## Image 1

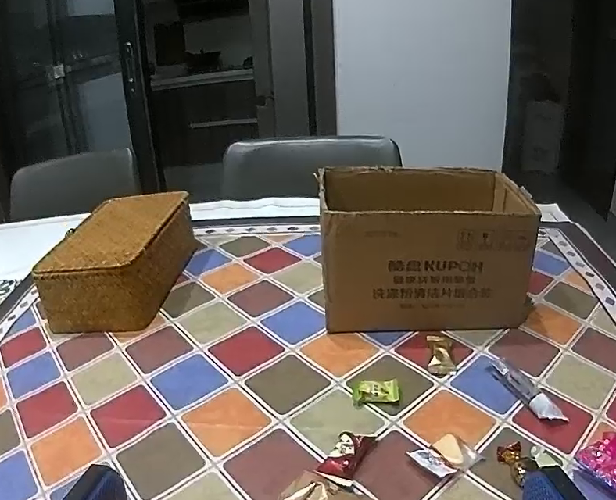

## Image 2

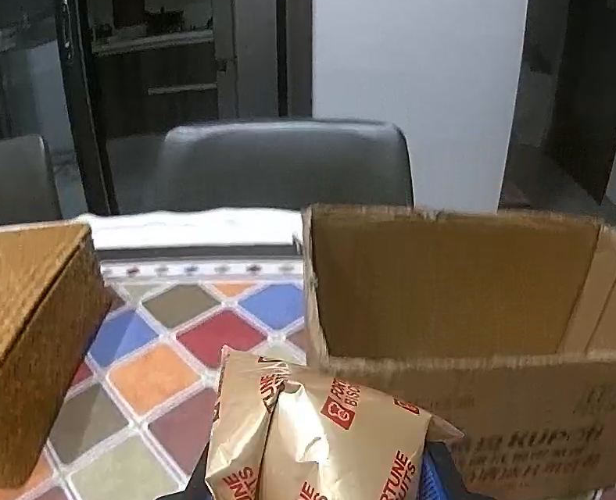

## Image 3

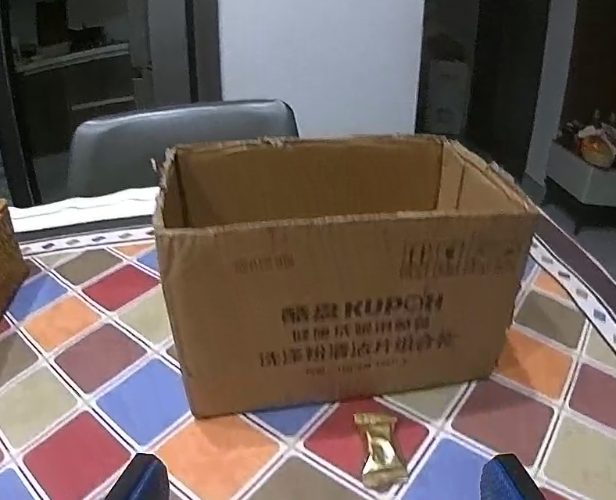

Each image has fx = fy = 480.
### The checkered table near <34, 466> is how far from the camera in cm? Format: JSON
{"answer_cm": 27.7}

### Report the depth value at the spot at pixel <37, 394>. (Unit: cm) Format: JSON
{"answer_cm": 33.9}

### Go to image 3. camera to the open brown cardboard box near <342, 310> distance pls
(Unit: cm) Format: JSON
{"answer_cm": 28.8}

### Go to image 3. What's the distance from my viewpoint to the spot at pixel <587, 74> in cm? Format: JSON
{"answer_cm": 213.2}

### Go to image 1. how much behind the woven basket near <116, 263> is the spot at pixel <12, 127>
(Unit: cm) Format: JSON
{"answer_cm": 128.2}

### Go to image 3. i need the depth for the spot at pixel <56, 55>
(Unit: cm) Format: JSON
{"answer_cm": 301.5}

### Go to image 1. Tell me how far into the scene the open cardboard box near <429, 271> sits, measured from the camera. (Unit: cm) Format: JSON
{"answer_cm": 49.7}

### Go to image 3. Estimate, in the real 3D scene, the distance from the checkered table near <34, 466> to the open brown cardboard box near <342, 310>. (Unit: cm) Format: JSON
{"answer_cm": 24.5}

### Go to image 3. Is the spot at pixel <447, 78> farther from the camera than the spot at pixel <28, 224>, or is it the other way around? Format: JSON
{"answer": "spot at pixel <447, 78>"}

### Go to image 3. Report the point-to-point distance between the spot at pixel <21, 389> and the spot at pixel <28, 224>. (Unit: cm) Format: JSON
{"answer_cm": 36.9}

